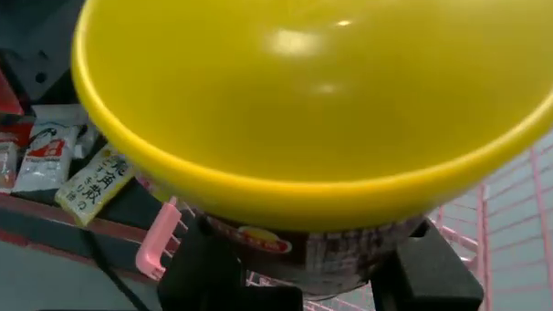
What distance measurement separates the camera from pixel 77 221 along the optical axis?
0.600 metres

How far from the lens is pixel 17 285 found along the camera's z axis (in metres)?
1.053

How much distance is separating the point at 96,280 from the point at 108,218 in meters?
0.575

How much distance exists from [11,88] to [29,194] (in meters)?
0.597

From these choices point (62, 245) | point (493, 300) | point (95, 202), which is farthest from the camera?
point (62, 245)

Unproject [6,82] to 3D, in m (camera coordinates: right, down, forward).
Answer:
(-0.187, -0.051, 0.210)

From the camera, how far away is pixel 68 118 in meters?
0.721

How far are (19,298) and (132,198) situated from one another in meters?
0.806

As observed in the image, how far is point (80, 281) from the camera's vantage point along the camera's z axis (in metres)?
1.024

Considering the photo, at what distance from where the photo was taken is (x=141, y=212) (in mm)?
600

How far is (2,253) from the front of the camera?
45.54 inches

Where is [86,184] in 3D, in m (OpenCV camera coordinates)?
(-0.397, 0.061, 0.626)

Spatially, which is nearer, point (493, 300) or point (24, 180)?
point (493, 300)

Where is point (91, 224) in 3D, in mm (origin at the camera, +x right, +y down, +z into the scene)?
(-374, 141, 606)

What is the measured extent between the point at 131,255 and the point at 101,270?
5.59 inches

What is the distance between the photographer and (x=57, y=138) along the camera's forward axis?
2.267ft

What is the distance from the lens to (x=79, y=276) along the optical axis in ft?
3.382

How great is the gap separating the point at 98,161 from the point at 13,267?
819 mm

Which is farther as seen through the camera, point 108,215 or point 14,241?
point 14,241

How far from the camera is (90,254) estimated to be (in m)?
1.006

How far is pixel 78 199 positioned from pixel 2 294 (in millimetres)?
802

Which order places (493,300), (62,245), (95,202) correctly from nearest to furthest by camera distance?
(493,300) < (95,202) < (62,245)

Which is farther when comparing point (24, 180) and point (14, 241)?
point (14, 241)
